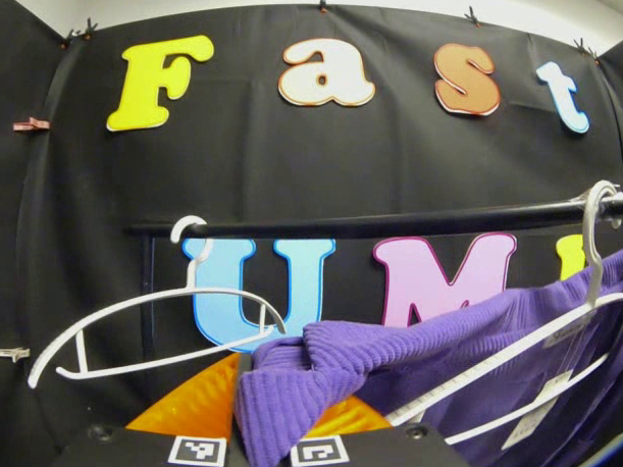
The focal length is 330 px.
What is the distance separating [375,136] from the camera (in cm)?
70.4

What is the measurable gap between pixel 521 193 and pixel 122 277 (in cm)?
100.3

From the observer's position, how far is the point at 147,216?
0.71 metres

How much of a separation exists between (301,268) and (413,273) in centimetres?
24.0

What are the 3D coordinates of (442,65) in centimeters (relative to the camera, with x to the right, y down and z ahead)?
(36.8, -48.1, 70.9)

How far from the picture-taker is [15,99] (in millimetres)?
596

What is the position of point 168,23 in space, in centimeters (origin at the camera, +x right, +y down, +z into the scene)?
(-42.0, -73.6, 74.1)

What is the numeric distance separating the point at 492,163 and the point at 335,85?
17.20 inches

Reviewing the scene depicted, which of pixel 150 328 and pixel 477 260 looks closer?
pixel 150 328

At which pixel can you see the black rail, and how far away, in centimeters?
(422,219), 22.6 centimeters

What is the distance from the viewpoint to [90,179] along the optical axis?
719mm

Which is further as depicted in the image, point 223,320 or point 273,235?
point 223,320

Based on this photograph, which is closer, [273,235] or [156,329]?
[273,235]

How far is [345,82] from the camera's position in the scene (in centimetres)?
71.3

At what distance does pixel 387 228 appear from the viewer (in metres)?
0.24

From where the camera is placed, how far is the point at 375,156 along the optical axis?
0.70 metres

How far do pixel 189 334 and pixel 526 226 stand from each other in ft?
2.32

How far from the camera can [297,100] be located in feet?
2.32

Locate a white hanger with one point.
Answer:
(547, 331)

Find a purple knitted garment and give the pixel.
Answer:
(422, 345)
